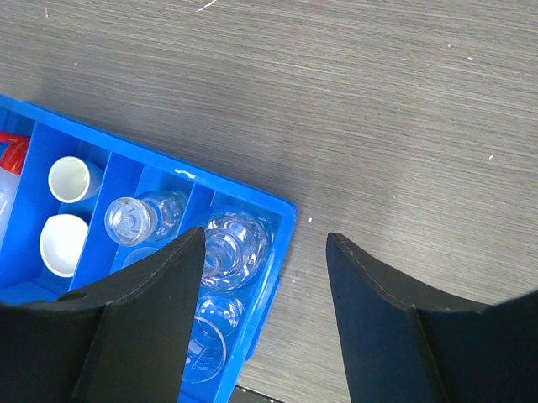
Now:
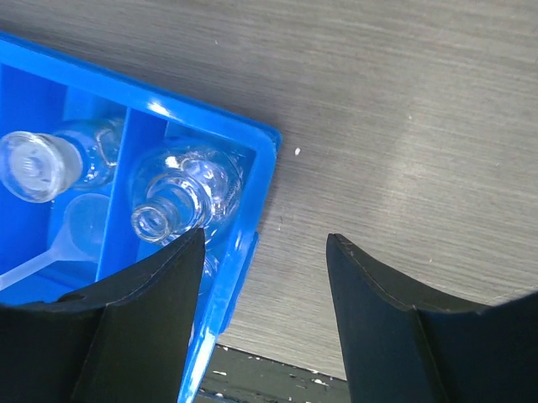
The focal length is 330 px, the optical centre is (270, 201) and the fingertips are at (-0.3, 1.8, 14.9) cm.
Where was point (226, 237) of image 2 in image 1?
[253, 283]
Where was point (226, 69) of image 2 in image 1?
[259, 159]
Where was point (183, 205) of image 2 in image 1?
[226, 254]
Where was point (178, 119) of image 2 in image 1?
[222, 191]
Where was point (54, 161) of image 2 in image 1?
[143, 218]
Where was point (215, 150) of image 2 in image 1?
[249, 216]
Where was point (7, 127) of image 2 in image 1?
[110, 197]
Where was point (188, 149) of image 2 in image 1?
[230, 214]
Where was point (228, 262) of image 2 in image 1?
[253, 306]
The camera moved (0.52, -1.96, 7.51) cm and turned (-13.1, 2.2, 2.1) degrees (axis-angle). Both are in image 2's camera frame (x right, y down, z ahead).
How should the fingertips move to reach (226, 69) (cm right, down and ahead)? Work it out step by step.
In image 1: (259, 159)
Lens distortion: small
Corrected for the turn = (259, 159) rotated by (13.1, -2.2, -2.1) degrees = (242, 79)
Parallax in x = 242 - 226 = 16 px
Pixels from centre = 242 - 270 = -28 px
Depth = (focal length · move right - pixels from centre · move ahead) / parallax = (330 · 0.52 - (-28) · 7.51) / 16 = (171.6 - (-210.28)) / 16 = 381.88 / 16 = 23.9 cm
Right of the camera = (x - centre x) · depth / focal length = (226 - 270) · 23.9 / 330 = -3.2 cm
Down from the camera = (y - centre y) · depth / focal length = (69 - 201) · 23.9 / 330 = -9.6 cm
From the fingertips = (right, down, depth) - fingertips = (-3.2, -9.6, 23.9) - (-0.3, 1.8, 14.9) = (-2.9, -11.4, 9.0) cm
Between the fingers? no
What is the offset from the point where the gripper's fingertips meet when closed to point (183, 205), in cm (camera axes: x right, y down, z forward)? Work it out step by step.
In image 1: (226, 254)
Lens distortion: small
Corrected for the turn = (226, 254) rotated by (13.1, -2.2, -2.1) degrees = (214, 180)
Parallax in x = 214 - 183 = 31 px
Pixels from centre = 214 - 270 = -56 px
Depth = (focal length · move right - pixels from centre · move ahead) / parallax = (330 · 0.52 - (-56) · 7.51) / 31 = (171.6 - (-420.56)) / 31 = 592.16 / 31 = 19.1 cm
Right of the camera = (x - centre x) · depth / focal length = (183 - 270) · 19.1 / 330 = -5.0 cm
Down from the camera = (y - centre y) · depth / focal length = (205 - 201) · 19.1 / 330 = 0.2 cm
From the fingertips = (right, down, depth) - fingertips = (-5.0, 0.2, 19.1) - (-0.3, 1.8, 14.9) = (-4.7, -1.6, 4.2) cm
Between the fingers? no
